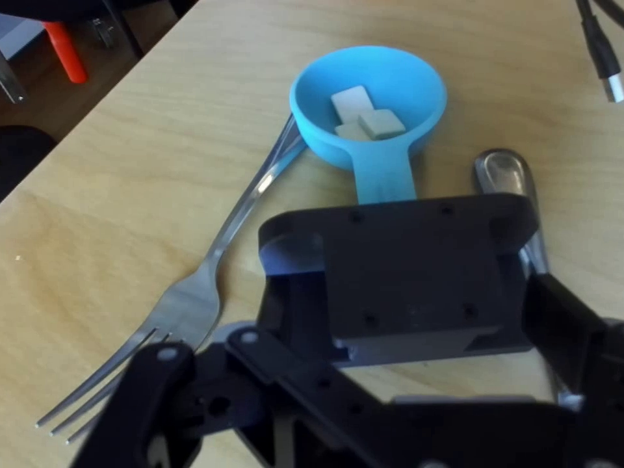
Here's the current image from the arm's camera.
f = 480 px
How long would a straight line from the spoon at x=383, y=156 to the metal handle at x=506, y=172 be?
1: 3.0 centimetres
2: 6.2 centimetres
2
Is the fork at x=191, y=306 nearer to the camera than point x=302, y=163, or the other way round?
1: the fork at x=191, y=306
2: point x=302, y=163
1
What depth does the camera see the metal handle at x=506, y=172 at?
1: 11.7 centimetres
2: 21.8 centimetres
3: 6.3 centimetres
2
Which object has the greater depth, point x=552, y=299 or the spoon at x=383, y=156?
1: point x=552, y=299
2: the spoon at x=383, y=156
2
Would you say point x=563, y=413 sits under 7 centimetres away from the camera?
1: No
2: Yes
1
